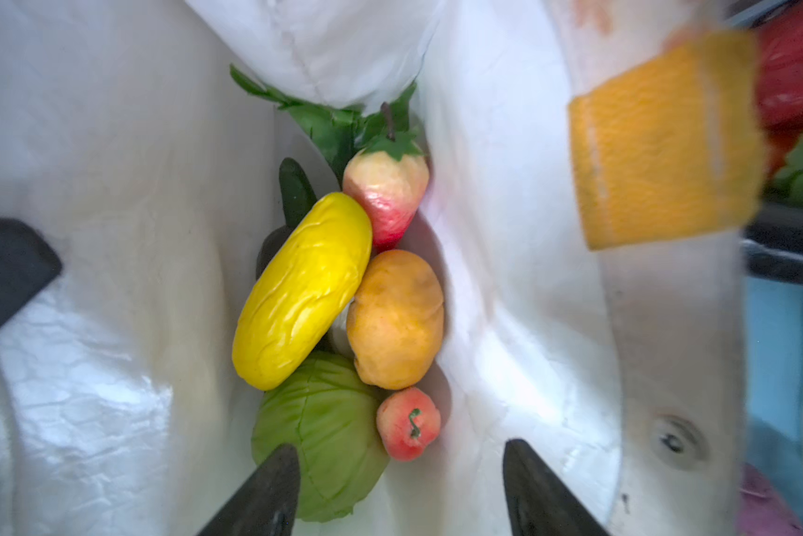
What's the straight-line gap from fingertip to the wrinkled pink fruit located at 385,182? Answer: 12.9 centimetres
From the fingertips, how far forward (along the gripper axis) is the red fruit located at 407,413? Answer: 7.7 centimetres
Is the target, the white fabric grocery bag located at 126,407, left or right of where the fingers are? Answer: Left
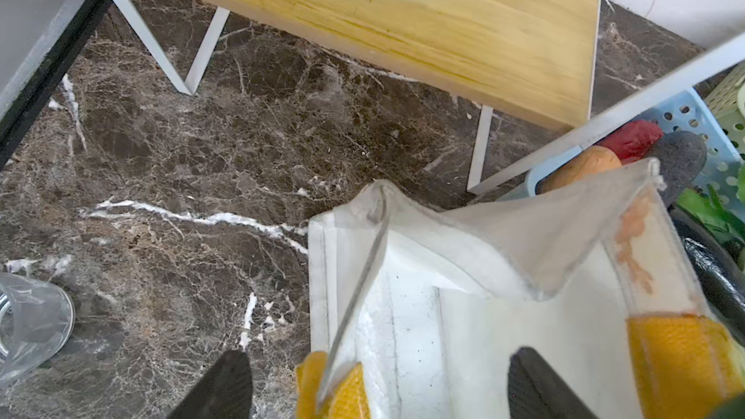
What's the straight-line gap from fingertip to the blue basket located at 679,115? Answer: 41.6 centimetres
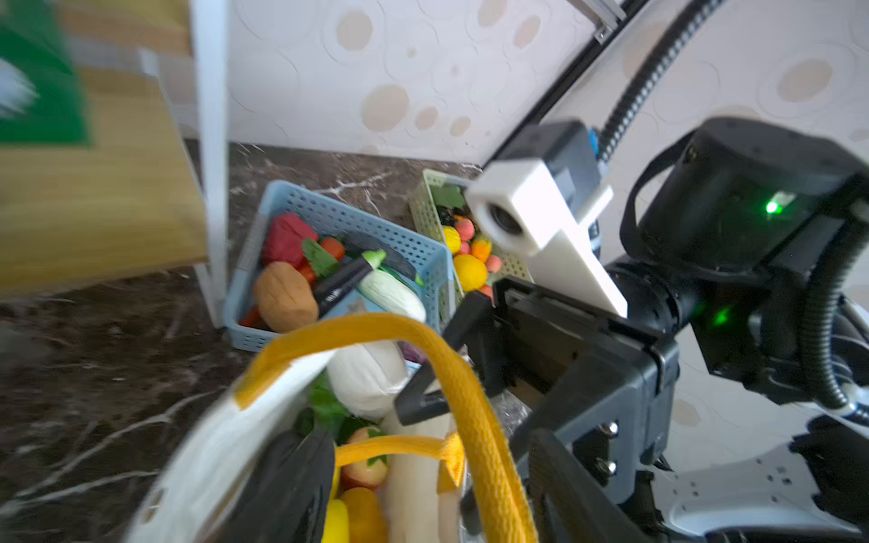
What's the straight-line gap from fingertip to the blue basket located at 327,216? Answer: 42.9 centimetres
